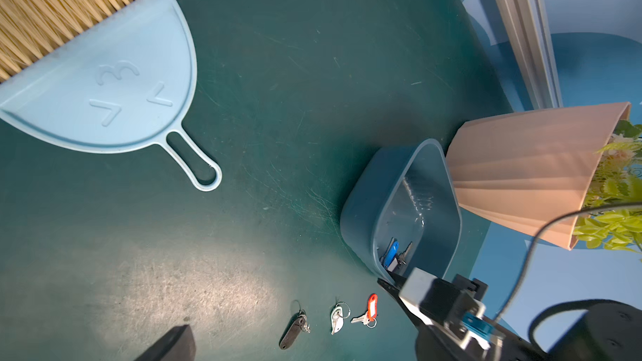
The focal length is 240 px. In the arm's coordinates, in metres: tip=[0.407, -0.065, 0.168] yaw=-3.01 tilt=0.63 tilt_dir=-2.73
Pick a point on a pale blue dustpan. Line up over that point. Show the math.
Pale blue dustpan: at (99, 94)
Spot straight below the gripper: (208, 207)
Error right in the image ≈ -0.058 m
Error up in the image ≈ 0.087 m
Image right, in the arm's axes = (cos(yaw), sin(yaw)) = (cos(-3.01), sin(-3.01)) = (-0.991, -0.131)
Image up, in the arm's axes = (-sin(yaw), cos(yaw)) = (0.131, -0.991)
Move = error right × image right + error up × image up = -0.058 × (-0.991, -0.131) + 0.087 × (0.131, -0.991) = (0.069, -0.079) m
Target = tip + move = (0.407, -0.065) + (0.069, -0.079) = (0.476, -0.144) m
Distance to move = √(0.069² + (-0.079)²) = 0.105 m
Lined up to begin with (within 0.02 m)? 0.105 ≥ 0.02, so no
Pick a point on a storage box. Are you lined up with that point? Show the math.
Storage box: at (359, 204)
Spot straight below the gripper: (208, 207)
Error right in the image ≈ 0.159 m
Error up in the image ≈ -0.022 m
Image right, in the arm's axes = (cos(yaw), sin(yaw)) = (cos(-3.01), sin(-3.01)) = (-0.991, -0.131)
Image up, in the arm's axes = (-sin(yaw), cos(yaw)) = (0.131, -0.991)
Move = error right × image right + error up × image up = 0.159 × (-0.991, -0.131) + (-0.022) × (0.131, -0.991) = (-0.160, 0.001) m
Target = tip + move = (0.407, -0.065) + (-0.160, 0.001) = (0.247, -0.064) m
Distance to move = √((-0.160)² + 0.001²) = 0.160 m
Lined up (within 0.02 m)? 0.160 ≥ 0.02, so no
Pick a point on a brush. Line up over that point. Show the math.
Brush: at (26, 14)
Spot straight below the gripper: (208, 207)
Error right in the image ≈ -0.080 m
Error up in the image ≈ 0.126 m
Image right, in the arm's axes = (cos(yaw), sin(yaw)) = (cos(-3.01), sin(-3.01)) = (-0.991, -0.131)
Image up, in the arm's axes = (-sin(yaw), cos(yaw)) = (0.131, -0.991)
Move = error right × image right + error up × image up = -0.080 × (-0.991, -0.131) + 0.126 × (0.131, -0.991) = (0.096, -0.114) m
Target = tip + move = (0.407, -0.065) + (0.096, -0.114) = (0.503, -0.179) m
Distance to move = √(0.096² + (-0.114)²) = 0.149 m
Lined up to begin with (within 0.02 m)? 0.149 ≥ 0.02, so no
